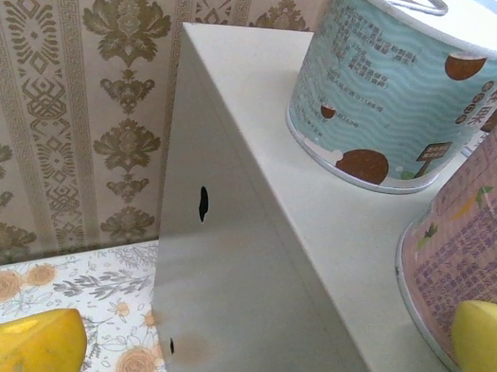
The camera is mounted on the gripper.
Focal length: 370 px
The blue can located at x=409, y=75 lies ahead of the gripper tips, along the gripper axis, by 4.8 cm.
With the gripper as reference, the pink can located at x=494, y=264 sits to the right.
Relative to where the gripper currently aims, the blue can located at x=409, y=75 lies 4.4 cm right and 5.4 cm up.
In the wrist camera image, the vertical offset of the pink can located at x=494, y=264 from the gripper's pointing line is 1.8 cm up.
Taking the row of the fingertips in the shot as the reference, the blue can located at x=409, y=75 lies above it.
